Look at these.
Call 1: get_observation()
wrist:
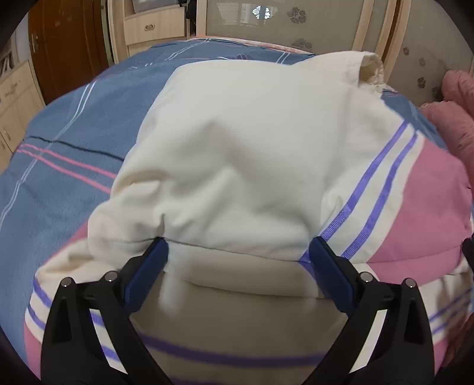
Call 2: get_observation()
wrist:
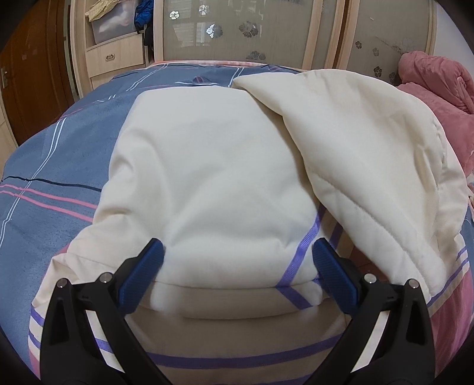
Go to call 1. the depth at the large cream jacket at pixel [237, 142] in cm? 11.0 cm.
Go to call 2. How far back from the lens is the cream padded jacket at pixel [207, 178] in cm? 13.6 cm.
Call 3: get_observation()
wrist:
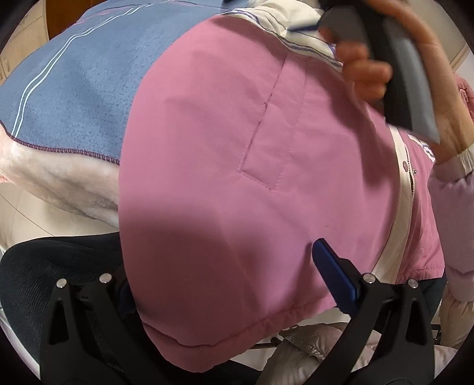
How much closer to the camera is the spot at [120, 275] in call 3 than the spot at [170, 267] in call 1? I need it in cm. 3.5 cm.
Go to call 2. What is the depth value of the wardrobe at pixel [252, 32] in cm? 66.6 cm.
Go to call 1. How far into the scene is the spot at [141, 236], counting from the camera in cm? 9.9 cm.
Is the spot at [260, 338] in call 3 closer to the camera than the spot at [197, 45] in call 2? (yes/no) Yes.
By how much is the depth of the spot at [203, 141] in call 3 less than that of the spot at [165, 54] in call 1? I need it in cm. 30.4 cm.
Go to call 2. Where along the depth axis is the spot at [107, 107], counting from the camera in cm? 25.2 cm.
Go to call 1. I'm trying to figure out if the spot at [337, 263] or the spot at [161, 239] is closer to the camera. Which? The spot at [337, 263].
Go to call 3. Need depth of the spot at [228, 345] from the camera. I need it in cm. 8.2 cm.
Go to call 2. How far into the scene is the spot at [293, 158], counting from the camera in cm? 14.5 cm.
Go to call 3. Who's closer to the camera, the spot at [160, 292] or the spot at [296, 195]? The spot at [160, 292].
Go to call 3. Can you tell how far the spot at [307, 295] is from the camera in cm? 10.2 cm.
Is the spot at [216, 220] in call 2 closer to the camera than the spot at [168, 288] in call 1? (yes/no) No.
